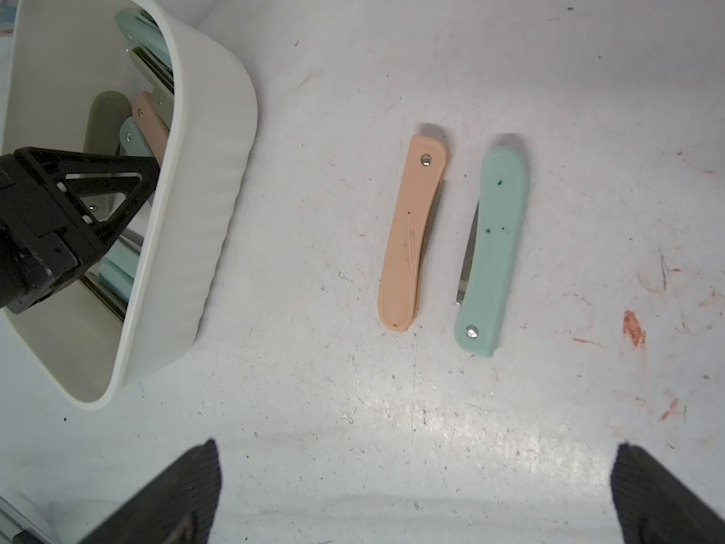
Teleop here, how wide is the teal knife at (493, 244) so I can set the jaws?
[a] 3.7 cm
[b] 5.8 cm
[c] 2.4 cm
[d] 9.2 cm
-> [c] 2.4 cm
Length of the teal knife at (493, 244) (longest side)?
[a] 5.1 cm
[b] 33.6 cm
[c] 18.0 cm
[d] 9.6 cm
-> [d] 9.6 cm
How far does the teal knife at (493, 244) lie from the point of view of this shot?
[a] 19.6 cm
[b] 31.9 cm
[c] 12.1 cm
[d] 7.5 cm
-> [a] 19.6 cm
